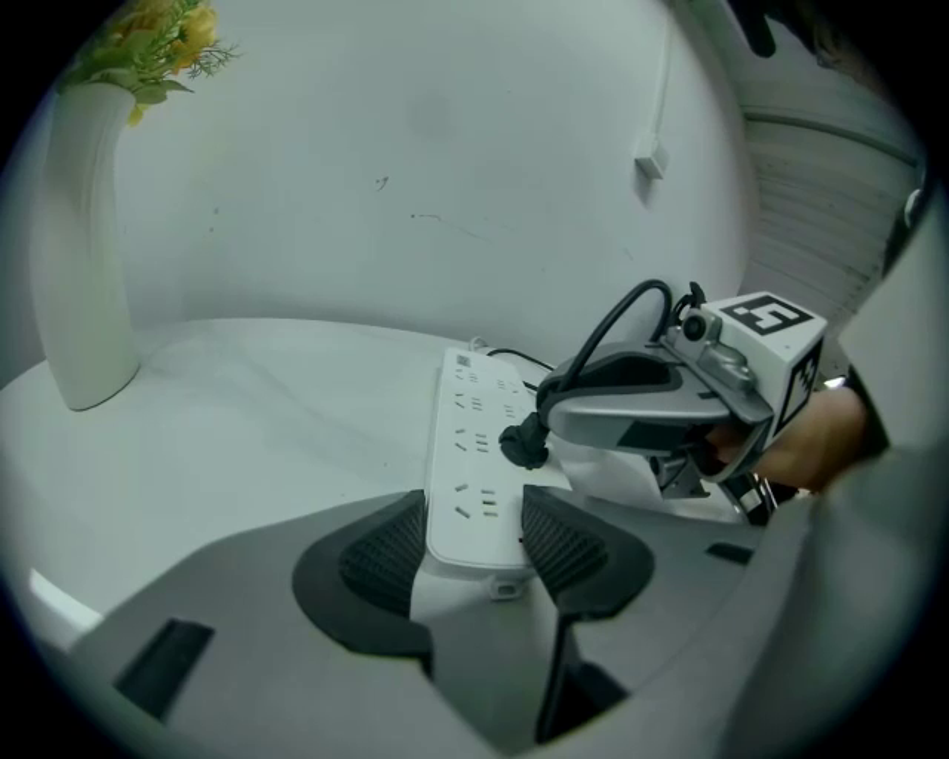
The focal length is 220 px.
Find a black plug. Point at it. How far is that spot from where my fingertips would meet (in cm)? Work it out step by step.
Where the fingertips would meet: at (490, 481), depth: about 11.0 cm
Black plug: at (522, 443), depth: about 14.4 cm
Forward = object depth - fingertip depth = 14.4 - 11.0 = 3.4 cm
Right of the fingertips: about 2.4 cm
Down from the fingertips: about -1.0 cm
Straight-line distance = sqrt(forward^2 + right^2 + down^2) = sqrt(3.4^2 + 2.4^2 + (-1.0)^2) = 4.3 cm
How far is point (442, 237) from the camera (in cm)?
31.8
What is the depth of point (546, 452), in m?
0.147
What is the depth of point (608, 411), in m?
0.095
